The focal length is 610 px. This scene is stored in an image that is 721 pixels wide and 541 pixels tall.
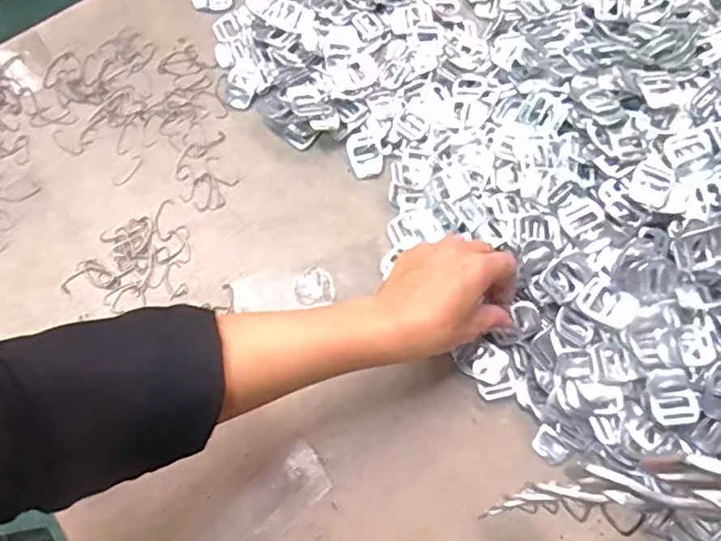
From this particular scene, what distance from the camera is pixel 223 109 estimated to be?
56.9 cm

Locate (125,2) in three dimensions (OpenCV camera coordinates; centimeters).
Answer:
(-23.6, -26.9, 61.3)

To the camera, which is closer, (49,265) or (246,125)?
(49,265)

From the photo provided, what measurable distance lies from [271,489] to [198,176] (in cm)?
27.3

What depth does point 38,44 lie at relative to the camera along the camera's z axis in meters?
0.595

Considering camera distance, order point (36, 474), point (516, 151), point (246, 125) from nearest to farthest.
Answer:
point (36, 474) < point (516, 151) < point (246, 125)

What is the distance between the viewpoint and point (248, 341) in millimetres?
331

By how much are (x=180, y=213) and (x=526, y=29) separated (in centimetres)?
35.8

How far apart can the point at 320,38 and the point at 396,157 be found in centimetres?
13.6

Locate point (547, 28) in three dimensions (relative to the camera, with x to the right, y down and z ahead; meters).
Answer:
(0.172, -0.223, 0.562)

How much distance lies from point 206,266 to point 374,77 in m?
0.231

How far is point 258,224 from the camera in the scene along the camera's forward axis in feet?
1.726

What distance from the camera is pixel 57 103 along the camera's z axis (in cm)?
57.2

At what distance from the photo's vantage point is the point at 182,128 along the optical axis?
56.1cm

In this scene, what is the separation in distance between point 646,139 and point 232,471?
0.400 metres

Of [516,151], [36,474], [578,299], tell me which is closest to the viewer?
[36,474]

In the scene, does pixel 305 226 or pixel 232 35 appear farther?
pixel 232 35

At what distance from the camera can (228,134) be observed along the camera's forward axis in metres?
0.561

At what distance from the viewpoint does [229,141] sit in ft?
1.834

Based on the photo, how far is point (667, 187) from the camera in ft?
1.468

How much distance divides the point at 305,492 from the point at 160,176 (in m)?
0.299

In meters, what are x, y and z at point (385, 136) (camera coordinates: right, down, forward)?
(0.022, -0.120, 0.545)

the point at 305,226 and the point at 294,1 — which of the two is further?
the point at 294,1
